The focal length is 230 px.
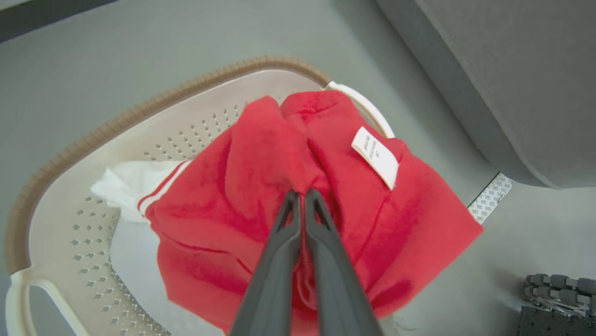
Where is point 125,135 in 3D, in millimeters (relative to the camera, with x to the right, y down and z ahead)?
(-142, -35, 182)

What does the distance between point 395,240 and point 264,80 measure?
189 mm

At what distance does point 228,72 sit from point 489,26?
1.092 ft

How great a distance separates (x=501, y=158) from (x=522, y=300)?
27.9 cm

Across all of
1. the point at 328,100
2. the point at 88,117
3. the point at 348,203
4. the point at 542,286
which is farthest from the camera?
the point at 542,286

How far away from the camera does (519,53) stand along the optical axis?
0.266m

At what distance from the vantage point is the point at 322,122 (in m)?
0.140

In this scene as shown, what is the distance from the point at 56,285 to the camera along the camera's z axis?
0.159m

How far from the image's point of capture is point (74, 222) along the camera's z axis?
187 millimetres

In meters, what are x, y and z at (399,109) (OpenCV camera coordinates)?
(0.192, -0.130, 0.428)

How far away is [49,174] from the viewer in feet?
0.514

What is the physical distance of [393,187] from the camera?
0.123 metres

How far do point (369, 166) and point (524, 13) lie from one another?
0.314m

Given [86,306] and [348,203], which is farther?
[86,306]

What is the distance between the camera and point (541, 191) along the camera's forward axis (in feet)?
1.525

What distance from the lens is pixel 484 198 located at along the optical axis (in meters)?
0.424

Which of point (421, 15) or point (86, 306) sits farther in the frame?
point (421, 15)
